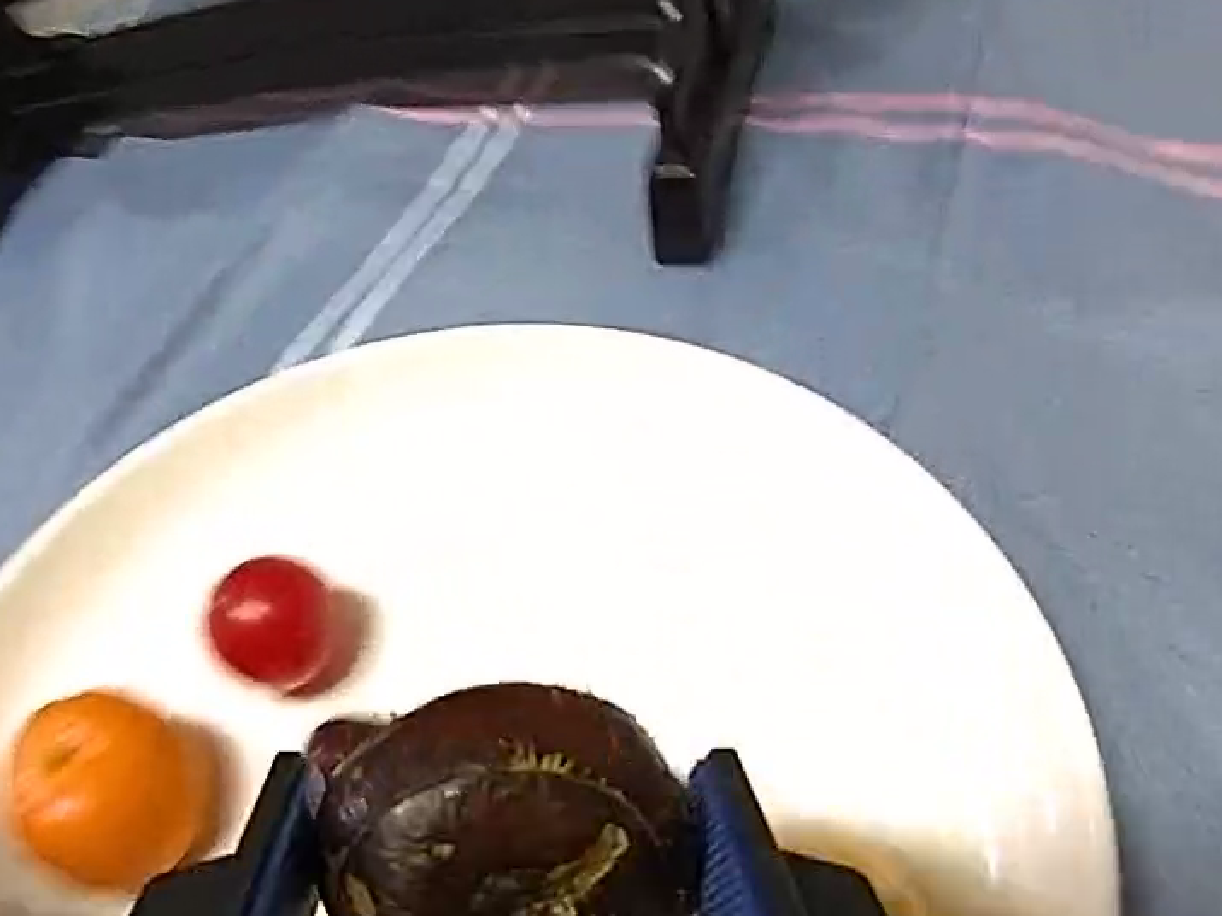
The white plate near (655, 527) to the dark chestnut-like fruit near (511, 843), how far? Round it. Answer: 13 cm
I'd like to know the width of the red cherry tomato near (274, 610). Round it. Answer: 3 cm
Camera-wise, the red cherry tomato near (274, 610) or the dark chestnut-like fruit near (511, 843), which is closer? Answer: the dark chestnut-like fruit
